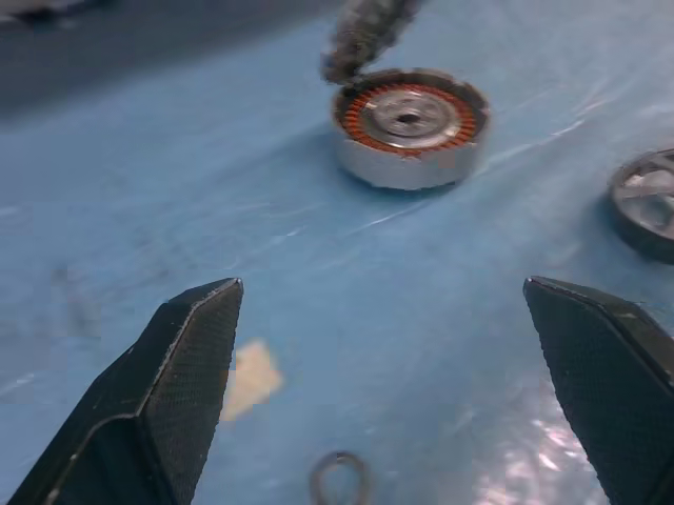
Question: Who's farther from the camera here, point (x=471, y=432) or point (x=286, y=340)?
1. point (x=286, y=340)
2. point (x=471, y=432)
Answer: 1.

Question: Find which of point (x=643, y=462) and point (x=30, y=261) lies farther from the camera.
1. point (x=643, y=462)
2. point (x=30, y=261)
Answer: 2.

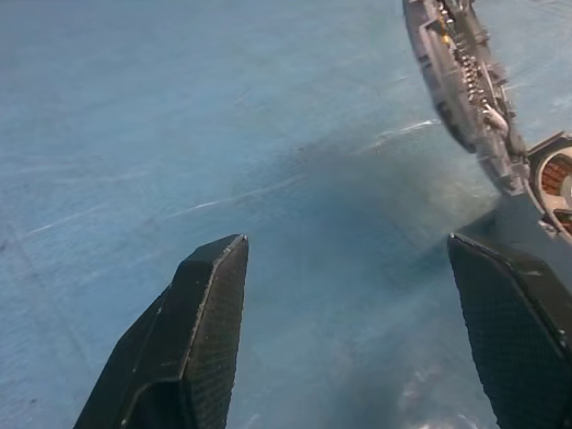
Question: Who's farther from the camera here, point (x=6, y=54) or point (x=278, y=358)?
1. point (x=278, y=358)
2. point (x=6, y=54)
Answer: 2.

Question: Find which of point (x=77, y=229) and point (x=306, y=345) lies farther from the camera.
1. point (x=306, y=345)
2. point (x=77, y=229)
Answer: 2.

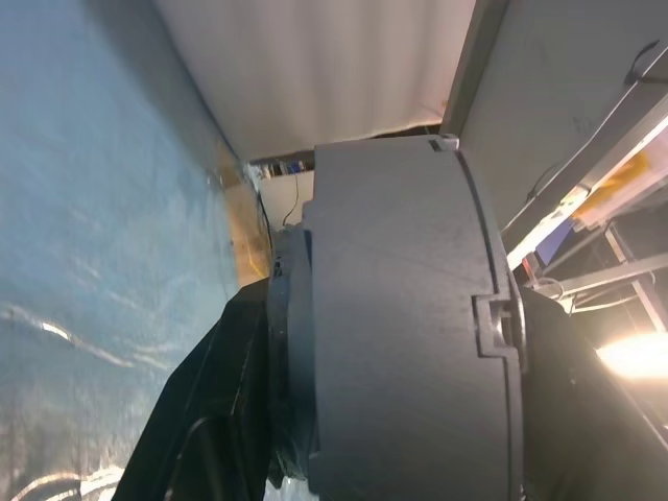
Question: Who's farther from the camera here, point (x=185, y=286) or point (x=444, y=386)?
1. point (x=185, y=286)
2. point (x=444, y=386)
Answer: 1.

Question: Find which of point (x=644, y=168) and point (x=84, y=438) lies farther from the camera.
1. point (x=644, y=168)
2. point (x=84, y=438)
Answer: 1.

